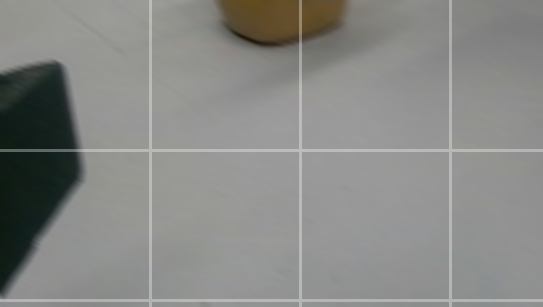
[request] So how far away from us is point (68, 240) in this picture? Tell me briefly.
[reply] Point (68, 240) lies at roughly 17.8 centimetres from the camera.
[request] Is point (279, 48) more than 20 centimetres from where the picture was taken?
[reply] Yes
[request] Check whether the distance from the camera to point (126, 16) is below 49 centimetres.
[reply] Yes
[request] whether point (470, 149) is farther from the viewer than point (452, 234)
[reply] Yes
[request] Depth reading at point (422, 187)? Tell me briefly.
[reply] Seen from the camera, point (422, 187) lies at a depth of 19.9 centimetres.
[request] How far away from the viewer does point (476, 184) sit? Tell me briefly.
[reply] The depth of point (476, 184) is 20.0 centimetres.
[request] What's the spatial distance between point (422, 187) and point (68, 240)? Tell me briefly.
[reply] Measured point to point, point (422, 187) and point (68, 240) are 13.6 centimetres apart.
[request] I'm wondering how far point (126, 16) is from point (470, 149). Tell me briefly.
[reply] The distance separating point (470, 149) and point (126, 16) is roughly 23.2 centimetres.
